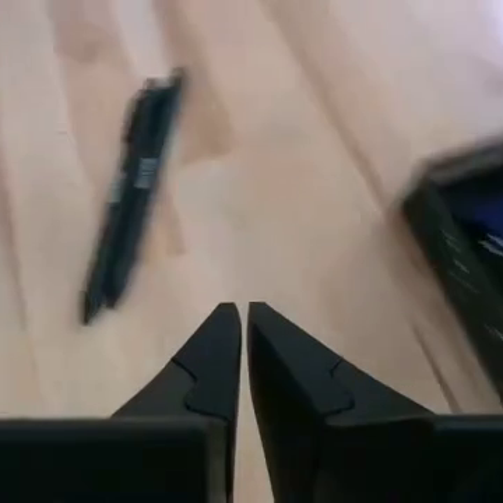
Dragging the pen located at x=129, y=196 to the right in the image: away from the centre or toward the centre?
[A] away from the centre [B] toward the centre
B
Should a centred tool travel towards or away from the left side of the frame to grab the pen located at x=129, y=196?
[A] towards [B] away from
A
